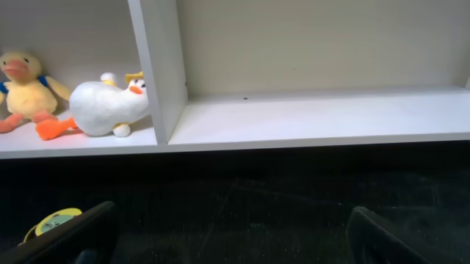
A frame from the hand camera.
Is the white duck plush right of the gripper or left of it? left
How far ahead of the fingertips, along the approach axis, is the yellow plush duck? 0.281 metres
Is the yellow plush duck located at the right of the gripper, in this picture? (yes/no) no
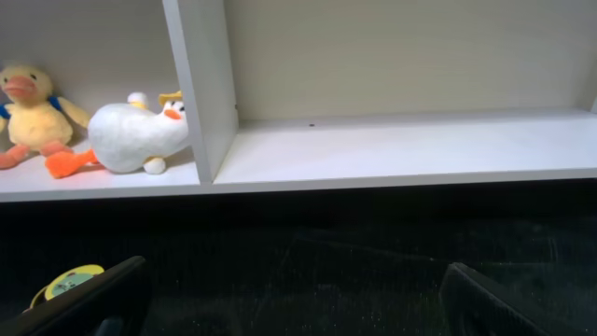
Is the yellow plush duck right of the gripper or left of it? left
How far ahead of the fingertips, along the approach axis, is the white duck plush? 0.220 metres
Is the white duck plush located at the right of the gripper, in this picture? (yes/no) no
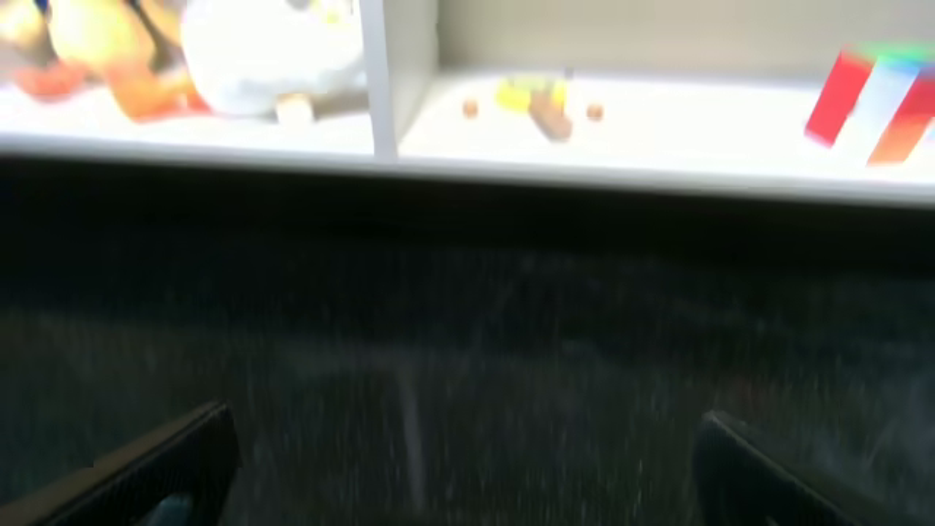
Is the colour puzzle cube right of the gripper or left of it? right
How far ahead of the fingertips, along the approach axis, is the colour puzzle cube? 0.195 metres
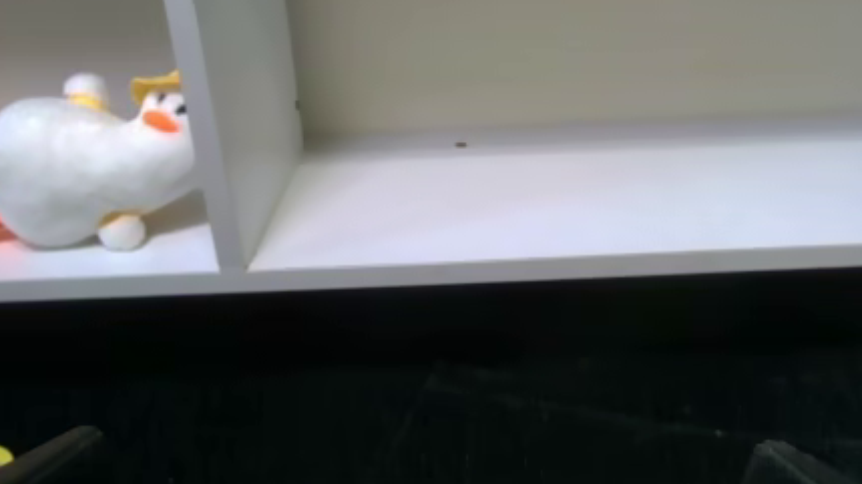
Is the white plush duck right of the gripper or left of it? left
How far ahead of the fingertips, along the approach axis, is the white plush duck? 0.219 metres
